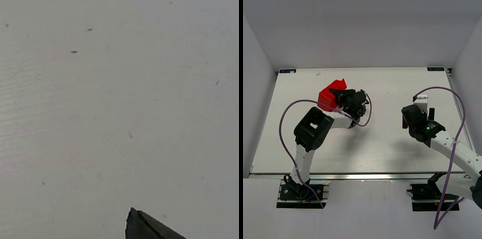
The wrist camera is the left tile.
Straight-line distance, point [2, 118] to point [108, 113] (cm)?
7.9 cm
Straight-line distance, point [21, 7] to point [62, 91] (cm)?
6.6 cm
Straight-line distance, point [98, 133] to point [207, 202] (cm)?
10.3 cm
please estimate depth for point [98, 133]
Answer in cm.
30.7 cm
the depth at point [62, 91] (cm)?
30.2 cm
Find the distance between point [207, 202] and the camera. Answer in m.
0.335 m
